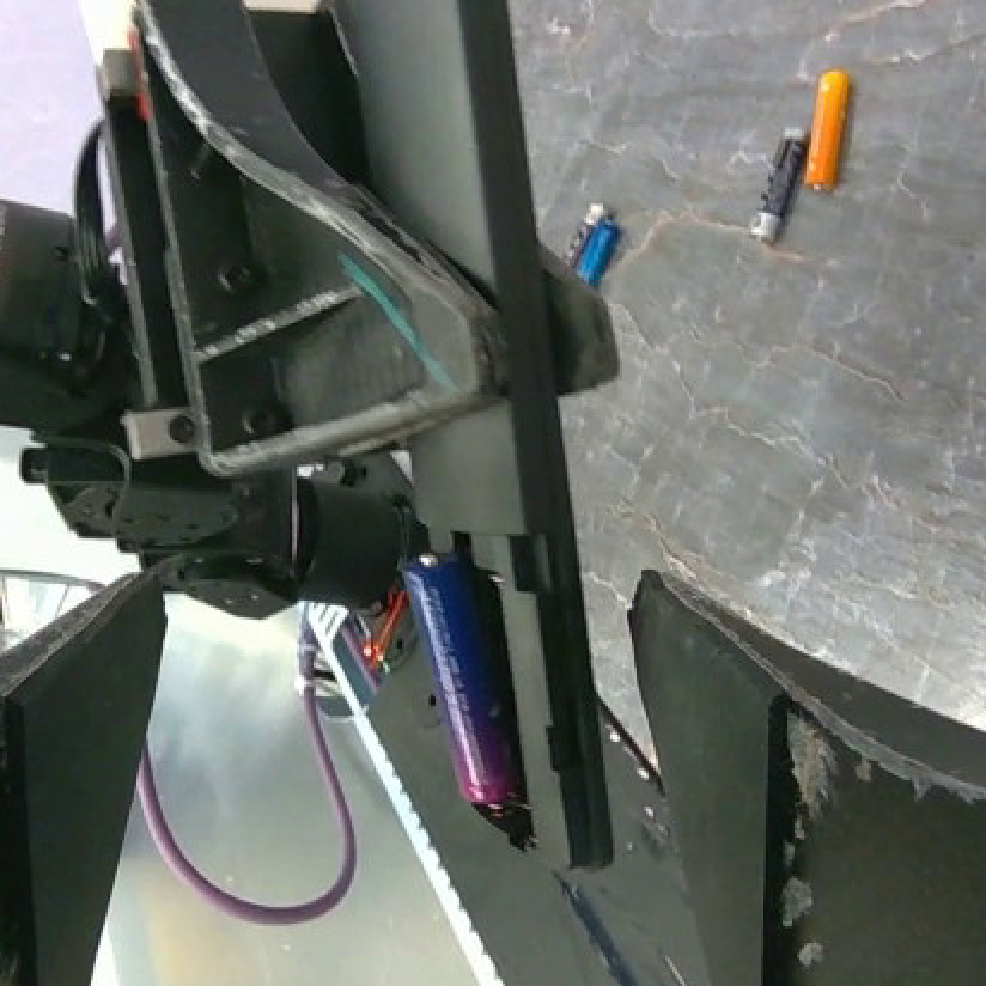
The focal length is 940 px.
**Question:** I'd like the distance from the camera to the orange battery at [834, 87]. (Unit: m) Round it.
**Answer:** It's about 0.34 m away.

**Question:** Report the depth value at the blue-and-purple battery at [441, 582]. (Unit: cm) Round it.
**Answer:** Estimated at 16 cm.

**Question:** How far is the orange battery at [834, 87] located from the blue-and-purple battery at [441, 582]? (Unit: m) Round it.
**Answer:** About 0.29 m, straight-line.

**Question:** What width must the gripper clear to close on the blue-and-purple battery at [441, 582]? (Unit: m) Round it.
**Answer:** 0.01 m or so.

